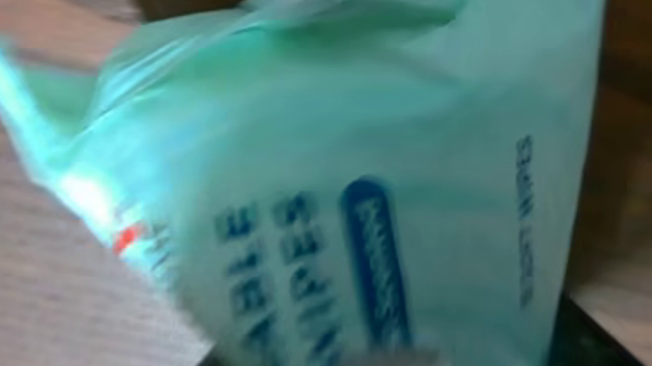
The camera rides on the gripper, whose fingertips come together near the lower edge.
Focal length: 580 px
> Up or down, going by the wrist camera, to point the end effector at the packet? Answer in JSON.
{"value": "up"}
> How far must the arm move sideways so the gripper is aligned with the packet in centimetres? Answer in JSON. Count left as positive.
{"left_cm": 0.8}
